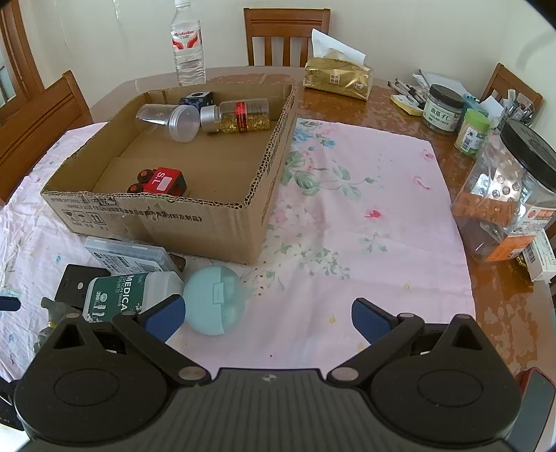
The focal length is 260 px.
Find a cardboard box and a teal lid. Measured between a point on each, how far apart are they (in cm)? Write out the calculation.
Cardboard box: pixel (221, 222), depth ≈ 18.3 cm
Teal lid: pixel (214, 301), depth ≈ 19.1 cm
Gap in the image plane ≈ 6.1 cm
Depth gap = 19.1 - 18.3 = 0.8 cm
Distance = √(gap in the image plane² + depth gap²) = √(6.1² + 0.8²) = 6.2 cm
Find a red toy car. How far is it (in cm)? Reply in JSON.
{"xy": [161, 181], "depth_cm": 24.4}
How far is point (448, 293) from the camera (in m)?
0.204
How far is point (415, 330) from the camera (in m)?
0.074
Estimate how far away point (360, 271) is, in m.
0.226
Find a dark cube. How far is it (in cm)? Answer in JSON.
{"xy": [196, 99], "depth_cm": 32.7}
